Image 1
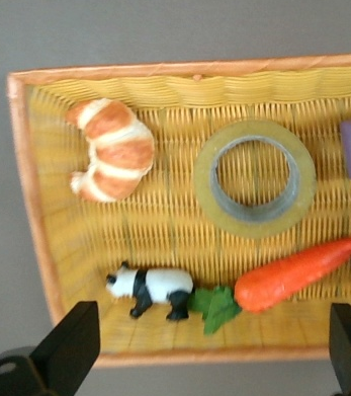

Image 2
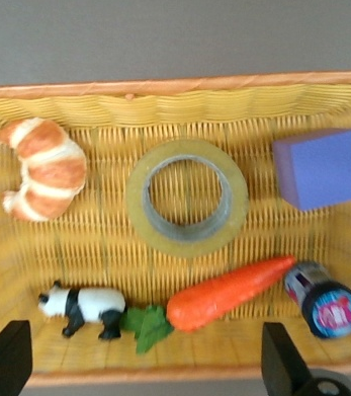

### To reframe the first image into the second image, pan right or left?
right

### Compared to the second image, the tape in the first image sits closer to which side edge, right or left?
right

